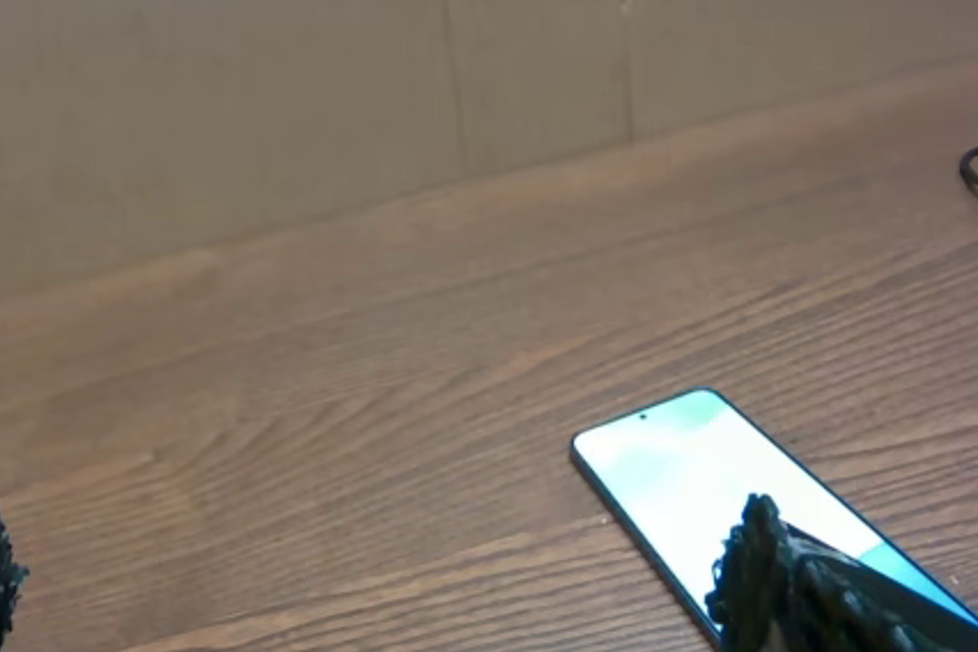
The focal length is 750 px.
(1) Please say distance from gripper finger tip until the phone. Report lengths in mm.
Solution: roughly 257 millimeters
